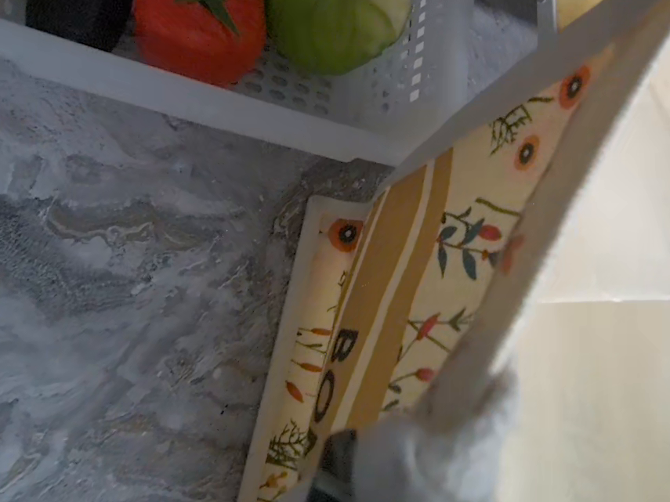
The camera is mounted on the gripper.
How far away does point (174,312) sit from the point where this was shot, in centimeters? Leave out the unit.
32.2
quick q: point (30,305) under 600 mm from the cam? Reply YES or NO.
YES
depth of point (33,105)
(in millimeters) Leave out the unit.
304
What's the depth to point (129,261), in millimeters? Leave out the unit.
315
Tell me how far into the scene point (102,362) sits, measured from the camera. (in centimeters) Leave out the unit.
30.8
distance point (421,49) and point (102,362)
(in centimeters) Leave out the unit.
24.1
